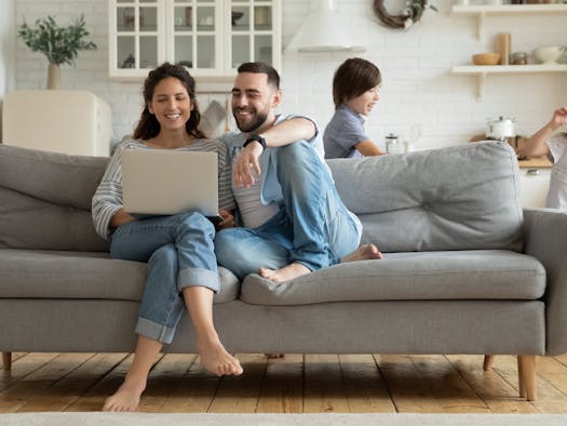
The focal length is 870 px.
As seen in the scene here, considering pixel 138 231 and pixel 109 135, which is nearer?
pixel 138 231

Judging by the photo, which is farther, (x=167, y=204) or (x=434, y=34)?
(x=434, y=34)

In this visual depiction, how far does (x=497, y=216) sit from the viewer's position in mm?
2916

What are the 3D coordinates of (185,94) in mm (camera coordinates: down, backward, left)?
(-397, -2903, 330)

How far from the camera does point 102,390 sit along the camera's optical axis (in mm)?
2679

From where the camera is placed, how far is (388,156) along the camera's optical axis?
3103 mm

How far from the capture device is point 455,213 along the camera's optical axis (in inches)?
117

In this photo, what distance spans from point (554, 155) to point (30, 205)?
202cm

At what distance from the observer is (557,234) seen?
8.36 feet

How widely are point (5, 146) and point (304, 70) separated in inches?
135

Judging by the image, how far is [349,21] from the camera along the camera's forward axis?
6.21 meters

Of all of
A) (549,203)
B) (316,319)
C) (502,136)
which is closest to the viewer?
(316,319)

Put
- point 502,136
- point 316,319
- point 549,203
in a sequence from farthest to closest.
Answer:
1. point 502,136
2. point 549,203
3. point 316,319

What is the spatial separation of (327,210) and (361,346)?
1.48 ft

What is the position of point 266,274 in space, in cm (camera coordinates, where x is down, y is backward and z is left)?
(18, -252, 5)

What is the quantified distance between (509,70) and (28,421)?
468cm

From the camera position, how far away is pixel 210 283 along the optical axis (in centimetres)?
243

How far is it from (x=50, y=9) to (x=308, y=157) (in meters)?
4.21

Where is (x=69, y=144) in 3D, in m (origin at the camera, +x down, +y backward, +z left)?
(-0.45, -5.64, 1.39)

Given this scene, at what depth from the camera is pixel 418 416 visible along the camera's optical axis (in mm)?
2243

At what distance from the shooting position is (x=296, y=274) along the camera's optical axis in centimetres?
254

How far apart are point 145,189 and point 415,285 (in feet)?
2.74
